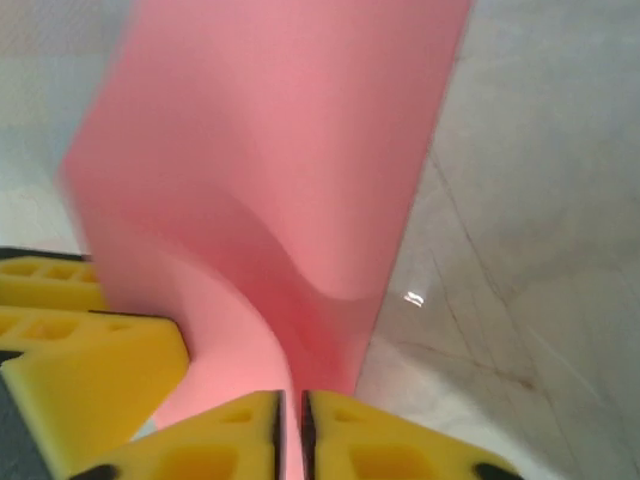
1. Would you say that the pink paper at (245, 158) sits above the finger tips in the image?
yes
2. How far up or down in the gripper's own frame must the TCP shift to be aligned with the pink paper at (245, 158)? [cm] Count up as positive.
3.8
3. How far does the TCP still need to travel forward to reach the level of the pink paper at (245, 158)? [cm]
4.8
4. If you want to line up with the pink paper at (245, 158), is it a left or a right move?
left
